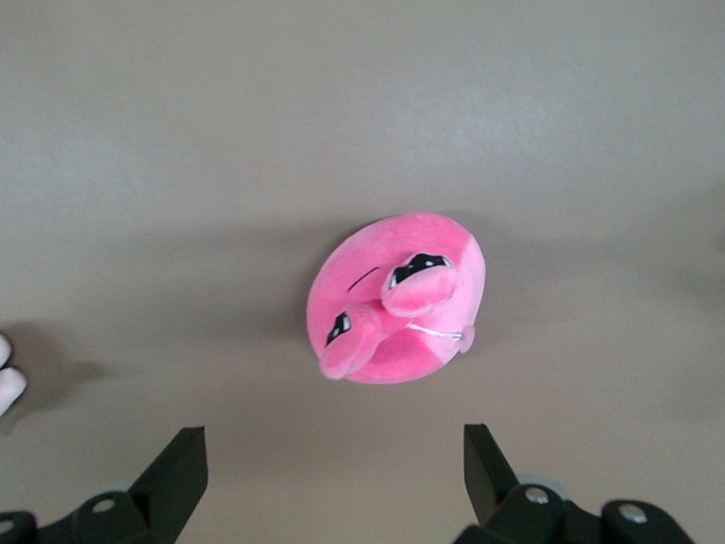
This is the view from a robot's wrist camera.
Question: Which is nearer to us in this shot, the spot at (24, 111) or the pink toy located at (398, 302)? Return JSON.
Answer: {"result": "pink toy located at (398, 302)"}

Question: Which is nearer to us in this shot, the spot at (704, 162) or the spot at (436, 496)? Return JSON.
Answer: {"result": "spot at (704, 162)"}

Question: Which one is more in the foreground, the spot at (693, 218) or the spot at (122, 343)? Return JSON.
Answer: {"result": "spot at (693, 218)"}

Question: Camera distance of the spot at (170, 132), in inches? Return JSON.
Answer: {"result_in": 19}

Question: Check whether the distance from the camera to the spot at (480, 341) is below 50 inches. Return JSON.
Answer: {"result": true}

